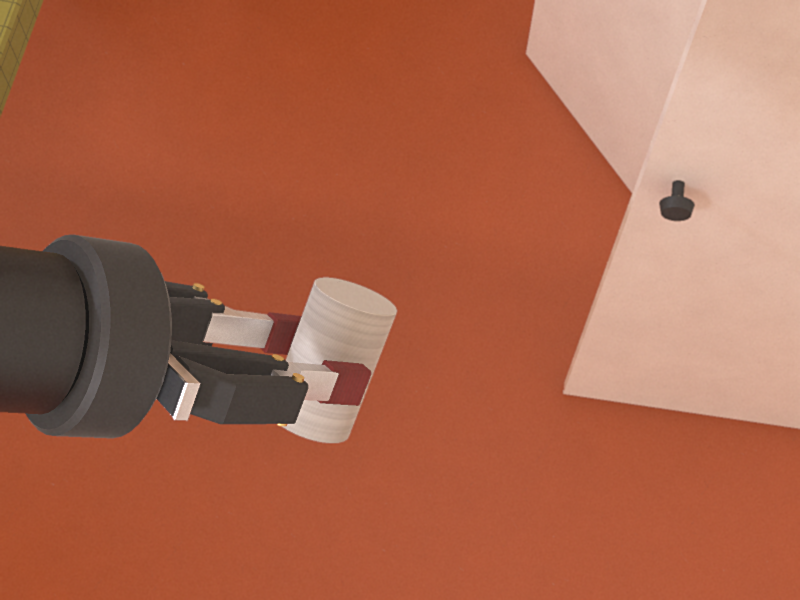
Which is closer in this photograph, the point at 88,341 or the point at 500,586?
the point at 88,341

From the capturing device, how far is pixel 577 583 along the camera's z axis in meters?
1.46

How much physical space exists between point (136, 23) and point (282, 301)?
437mm

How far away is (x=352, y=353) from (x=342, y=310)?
0.72 inches

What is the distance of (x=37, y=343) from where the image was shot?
1.435 ft

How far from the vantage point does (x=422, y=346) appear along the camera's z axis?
1.57 m

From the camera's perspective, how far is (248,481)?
1.50 meters

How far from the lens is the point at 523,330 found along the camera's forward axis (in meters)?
1.58

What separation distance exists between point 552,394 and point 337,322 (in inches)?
40.94

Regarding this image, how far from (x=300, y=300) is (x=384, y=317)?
1060mm

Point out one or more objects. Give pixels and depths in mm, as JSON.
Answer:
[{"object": "cylinder", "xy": [340, 337], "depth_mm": 531}]

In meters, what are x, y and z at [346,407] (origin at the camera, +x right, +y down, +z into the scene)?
(-0.021, 0.043, 0.543)

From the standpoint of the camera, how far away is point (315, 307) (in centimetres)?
53.5

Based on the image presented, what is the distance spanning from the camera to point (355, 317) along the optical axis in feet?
1.73

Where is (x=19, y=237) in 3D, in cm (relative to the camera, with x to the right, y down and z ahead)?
(-45.4, -7.5, 161.7)

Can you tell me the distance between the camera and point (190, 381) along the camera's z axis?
1.497ft

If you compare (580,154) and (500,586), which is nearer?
(500,586)
